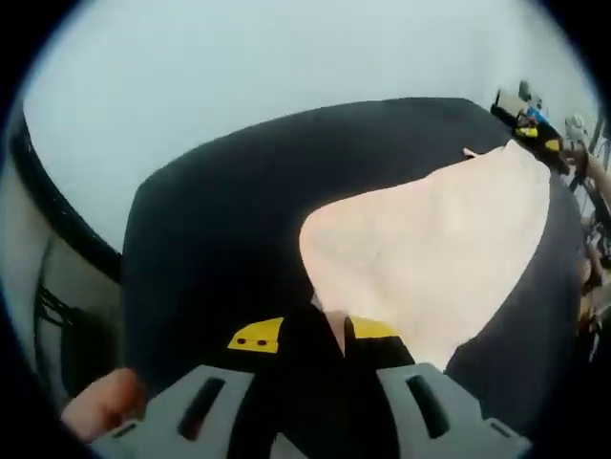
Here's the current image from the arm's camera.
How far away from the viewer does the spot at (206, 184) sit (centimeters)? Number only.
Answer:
22.7
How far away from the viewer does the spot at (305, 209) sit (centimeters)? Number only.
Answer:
18.6
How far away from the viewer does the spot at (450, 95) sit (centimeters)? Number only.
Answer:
41.3
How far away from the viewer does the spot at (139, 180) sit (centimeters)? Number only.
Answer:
26.5
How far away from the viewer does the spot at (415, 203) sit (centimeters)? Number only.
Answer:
17.4
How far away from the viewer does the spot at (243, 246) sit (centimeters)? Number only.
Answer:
16.7
